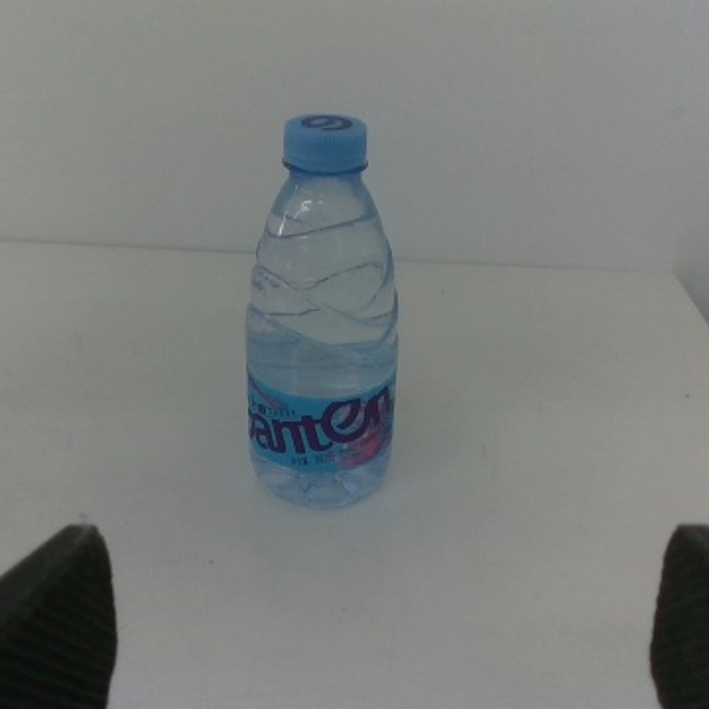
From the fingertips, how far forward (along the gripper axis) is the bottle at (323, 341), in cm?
23 cm
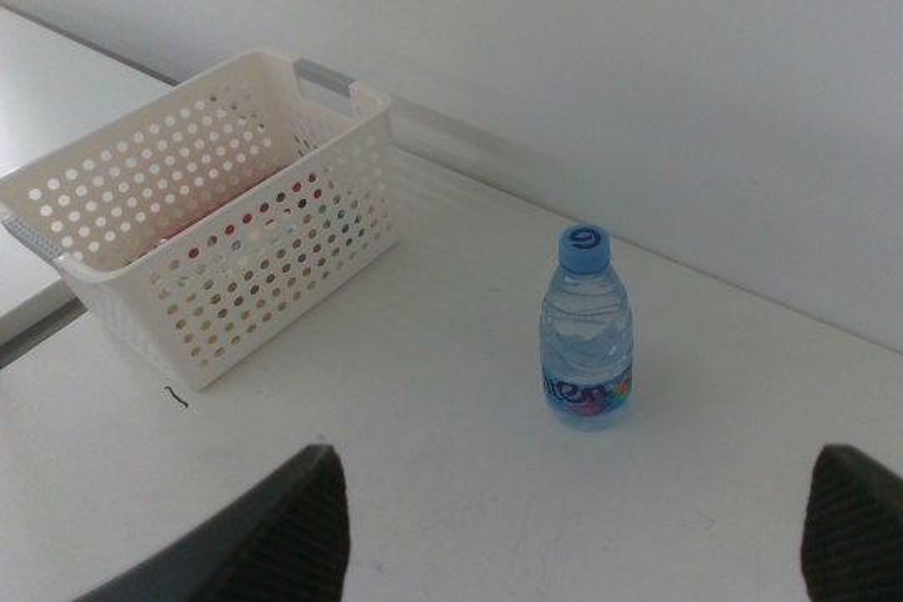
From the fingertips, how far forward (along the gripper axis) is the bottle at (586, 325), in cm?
33 cm
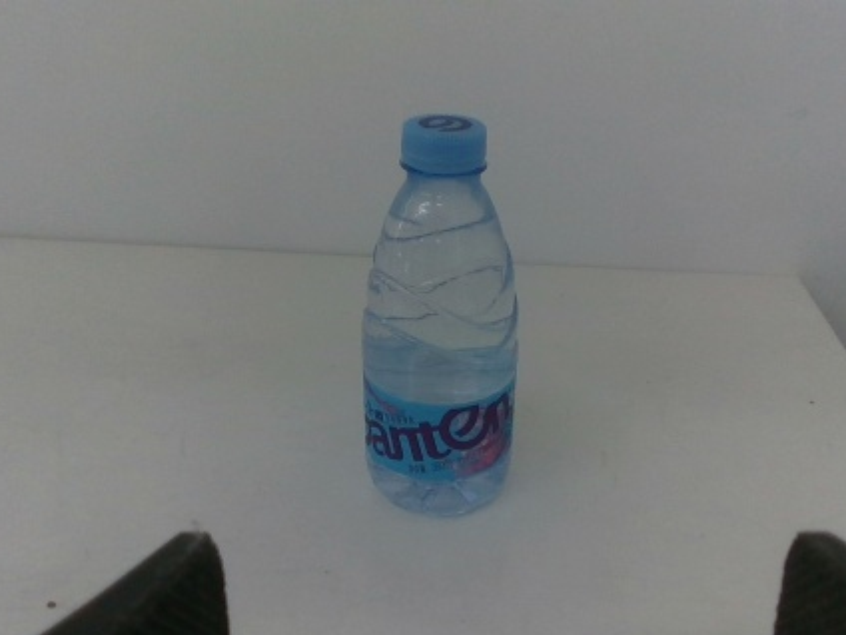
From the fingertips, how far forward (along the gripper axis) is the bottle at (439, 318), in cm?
23 cm
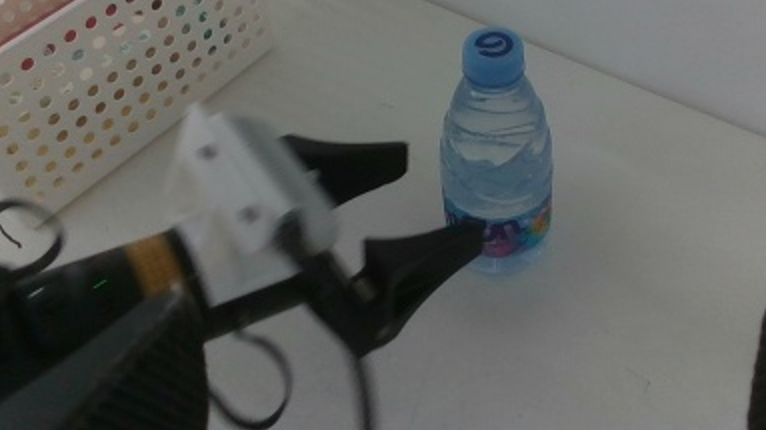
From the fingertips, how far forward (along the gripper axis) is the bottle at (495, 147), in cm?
33 cm
